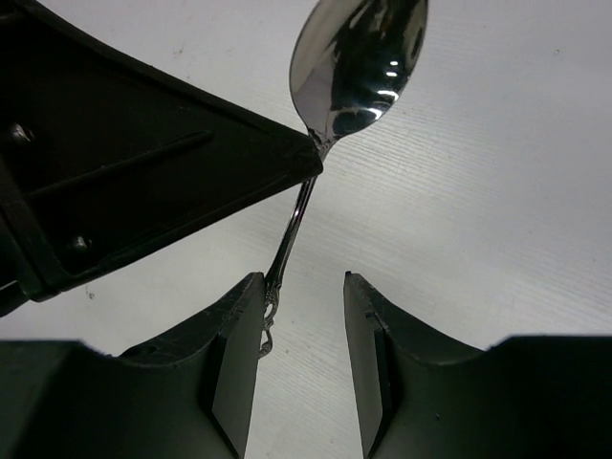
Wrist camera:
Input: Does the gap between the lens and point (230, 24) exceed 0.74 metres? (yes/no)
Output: no
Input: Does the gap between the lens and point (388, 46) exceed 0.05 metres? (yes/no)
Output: yes
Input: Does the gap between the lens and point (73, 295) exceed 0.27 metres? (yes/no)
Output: yes
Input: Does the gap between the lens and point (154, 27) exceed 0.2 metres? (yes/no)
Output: yes
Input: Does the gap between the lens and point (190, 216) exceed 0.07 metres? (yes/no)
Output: yes
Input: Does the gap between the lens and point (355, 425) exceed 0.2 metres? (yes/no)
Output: yes
